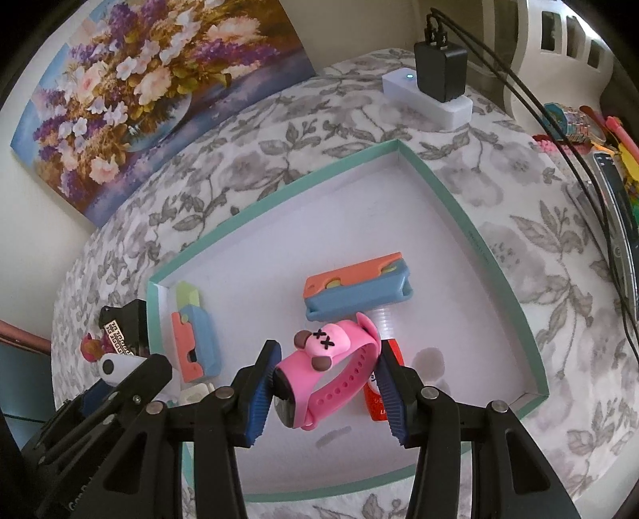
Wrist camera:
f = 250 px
1. Check the photo: how much farther is the surface at (201,202) than the surface at (507,265)? Report lengths in cm.
~11.9 centimeters
2. How far back from the lens is the surface at (292,363)? Report lengths in cm.
~8.6 centimeters
3. Which is the more distant of the surface at (201,411) and the surface at (366,358)?
the surface at (366,358)
4. nearer the camera? the surface at (238,357) or the surface at (294,399)
the surface at (294,399)
5. Checking: how far is the surface at (366,358) from the surface at (201,202)? Report lengths in cm.
~27.4 centimeters
